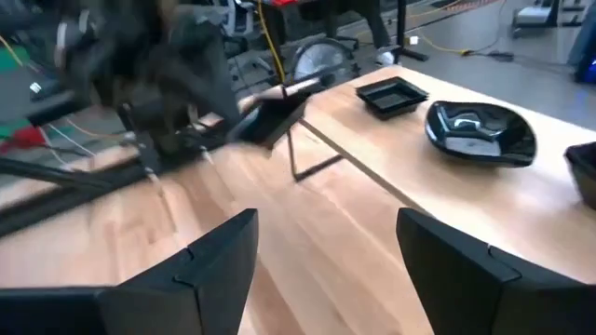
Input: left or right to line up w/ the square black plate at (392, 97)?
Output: Right
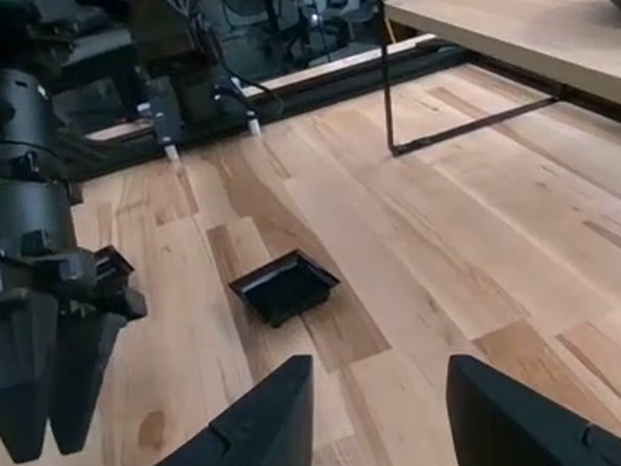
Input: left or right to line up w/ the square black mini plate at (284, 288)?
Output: Left
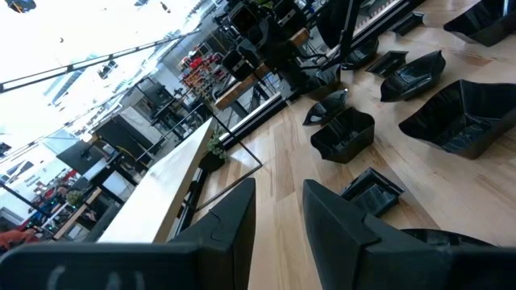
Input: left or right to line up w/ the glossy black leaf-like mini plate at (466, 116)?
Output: Right
